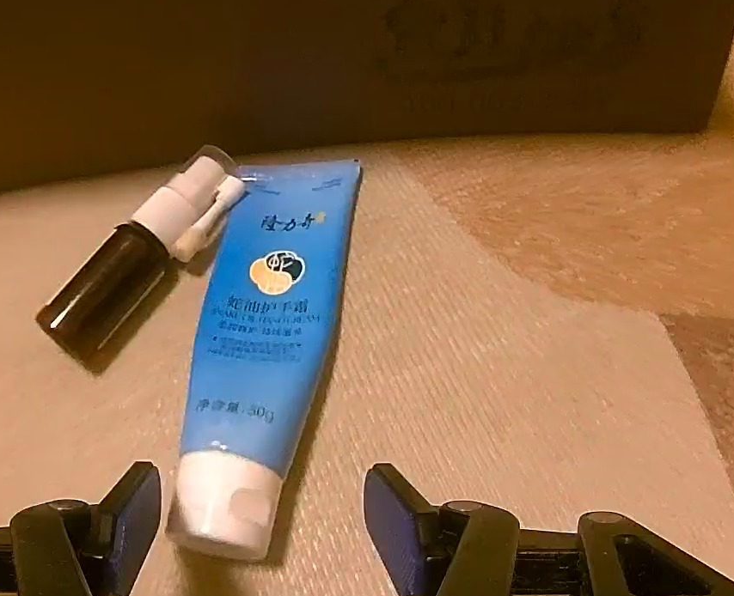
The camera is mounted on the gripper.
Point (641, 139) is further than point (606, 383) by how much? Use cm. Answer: 4.3 cm
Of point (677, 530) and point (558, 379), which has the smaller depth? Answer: point (677, 530)
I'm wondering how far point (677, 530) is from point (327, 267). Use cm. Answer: 13.2 cm
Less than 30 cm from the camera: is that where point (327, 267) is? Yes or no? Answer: yes
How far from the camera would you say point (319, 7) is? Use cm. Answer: 18.2 cm
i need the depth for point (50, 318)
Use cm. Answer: 19.0 cm
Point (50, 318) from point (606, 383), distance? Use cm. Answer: 17.4 cm
